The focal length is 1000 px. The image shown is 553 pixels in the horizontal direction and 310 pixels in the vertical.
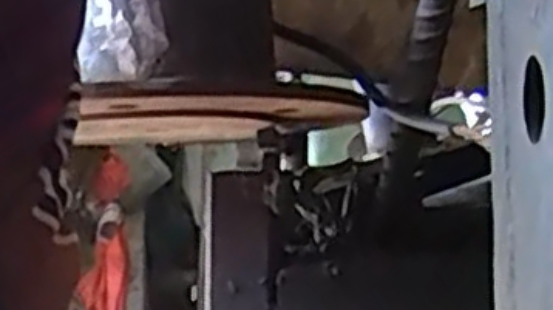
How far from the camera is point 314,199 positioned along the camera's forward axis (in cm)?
61.2

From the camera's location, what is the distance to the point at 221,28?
1.681 ft

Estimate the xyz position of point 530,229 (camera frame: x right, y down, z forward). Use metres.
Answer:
(0.094, 0.028, 0.365)

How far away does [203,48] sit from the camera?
1.637ft

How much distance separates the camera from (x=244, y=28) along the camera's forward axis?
1.725 ft

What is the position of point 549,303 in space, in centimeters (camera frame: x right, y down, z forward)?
(9.4, 5.1, 34.0)

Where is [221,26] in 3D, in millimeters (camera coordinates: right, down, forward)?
(-27, -65, 511)

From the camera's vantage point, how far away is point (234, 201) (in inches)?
22.02

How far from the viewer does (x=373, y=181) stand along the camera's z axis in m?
0.59

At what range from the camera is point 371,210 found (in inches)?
23.38

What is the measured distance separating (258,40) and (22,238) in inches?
11.56

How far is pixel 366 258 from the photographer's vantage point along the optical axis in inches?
23.49

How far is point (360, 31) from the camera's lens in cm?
62.9

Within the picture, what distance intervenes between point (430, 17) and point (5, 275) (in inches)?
12.48
